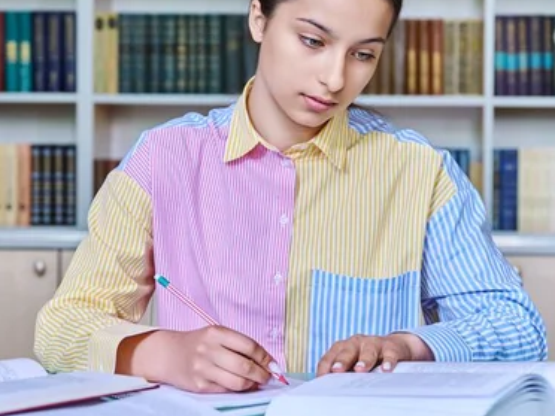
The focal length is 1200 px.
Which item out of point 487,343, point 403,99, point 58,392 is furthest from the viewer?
point 403,99

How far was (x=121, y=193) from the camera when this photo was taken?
1.72 metres

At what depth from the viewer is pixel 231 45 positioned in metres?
3.18

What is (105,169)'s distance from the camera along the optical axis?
3242 mm

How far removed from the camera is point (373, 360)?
130 centimetres

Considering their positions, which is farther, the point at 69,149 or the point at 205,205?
the point at 69,149

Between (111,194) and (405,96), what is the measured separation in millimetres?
1549

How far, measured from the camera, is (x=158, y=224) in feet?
5.61

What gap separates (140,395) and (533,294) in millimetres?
1986

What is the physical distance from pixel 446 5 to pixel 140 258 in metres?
1.87

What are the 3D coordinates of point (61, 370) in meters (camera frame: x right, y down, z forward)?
(-0.27, 0.21, 1.53)

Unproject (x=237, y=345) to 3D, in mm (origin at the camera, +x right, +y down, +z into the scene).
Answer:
(-40, 139, 1218)

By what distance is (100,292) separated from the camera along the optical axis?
5.28ft

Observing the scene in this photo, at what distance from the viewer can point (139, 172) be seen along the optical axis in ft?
5.69

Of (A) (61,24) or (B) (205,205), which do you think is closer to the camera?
(B) (205,205)

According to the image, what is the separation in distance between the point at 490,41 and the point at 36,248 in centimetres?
128

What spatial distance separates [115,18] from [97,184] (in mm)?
446

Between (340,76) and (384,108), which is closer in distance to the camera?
(340,76)

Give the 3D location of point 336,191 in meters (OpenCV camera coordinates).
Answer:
(0.09, -0.02, 1.73)

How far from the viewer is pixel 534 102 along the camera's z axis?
10.2ft

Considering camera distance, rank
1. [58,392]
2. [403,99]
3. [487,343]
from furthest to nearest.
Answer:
[403,99] → [487,343] → [58,392]

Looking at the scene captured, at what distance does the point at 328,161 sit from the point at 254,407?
64cm

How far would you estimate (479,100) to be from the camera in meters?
3.11
